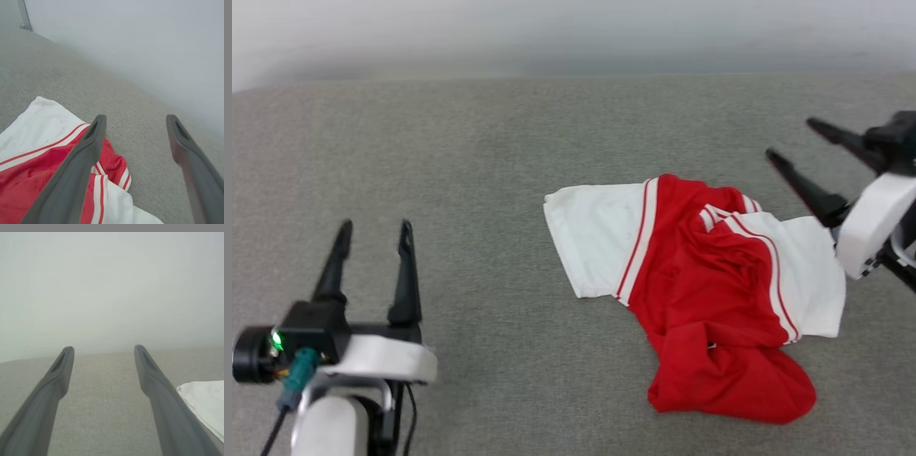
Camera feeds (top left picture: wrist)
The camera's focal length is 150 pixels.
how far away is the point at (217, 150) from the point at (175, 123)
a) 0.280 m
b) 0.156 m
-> a) 0.280 m
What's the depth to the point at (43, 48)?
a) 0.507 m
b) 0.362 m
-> a) 0.507 m
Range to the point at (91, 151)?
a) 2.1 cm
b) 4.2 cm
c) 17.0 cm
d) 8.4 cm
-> d) 8.4 cm
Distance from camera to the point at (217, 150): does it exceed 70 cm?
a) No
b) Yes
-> a) No
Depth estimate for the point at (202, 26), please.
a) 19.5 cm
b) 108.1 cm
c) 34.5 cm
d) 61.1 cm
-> c) 34.5 cm
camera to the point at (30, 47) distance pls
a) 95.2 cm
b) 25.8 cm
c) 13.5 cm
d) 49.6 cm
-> d) 49.6 cm
